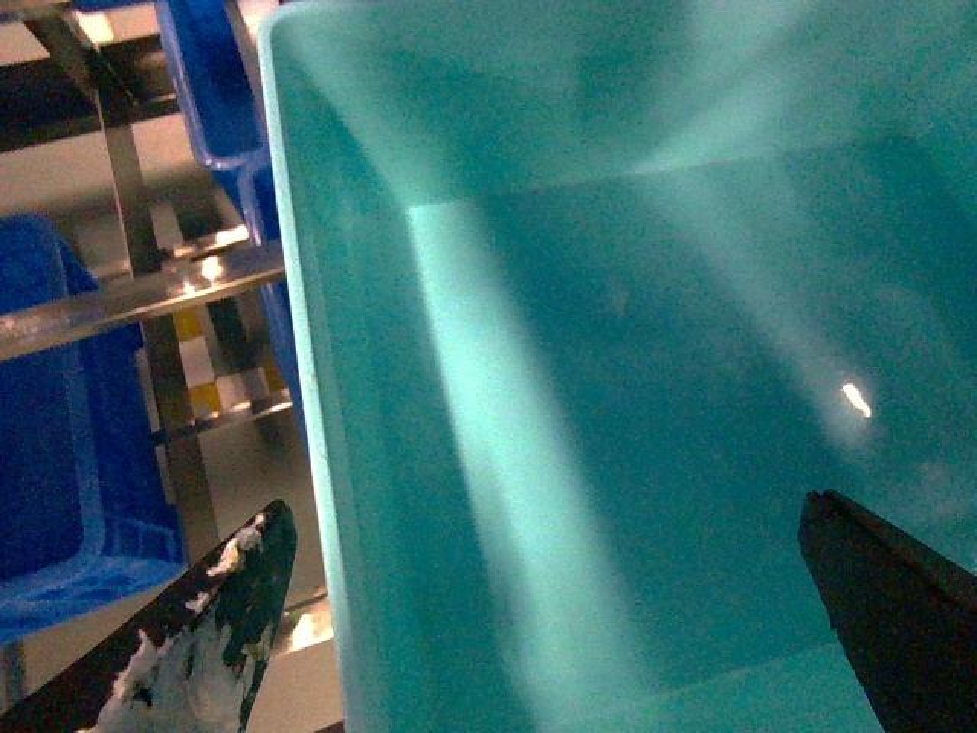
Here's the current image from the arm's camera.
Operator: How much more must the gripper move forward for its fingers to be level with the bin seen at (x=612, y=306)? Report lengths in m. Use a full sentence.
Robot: Projected onto the approach axis, the distance from the fingertips to the bin seen at (x=612, y=306) comes to 0.18 m.
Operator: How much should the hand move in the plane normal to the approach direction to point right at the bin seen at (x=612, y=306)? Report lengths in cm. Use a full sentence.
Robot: To line the gripper up with the bin seen at (x=612, y=306) in its own frame, it should move 4 cm right and 4 cm down.
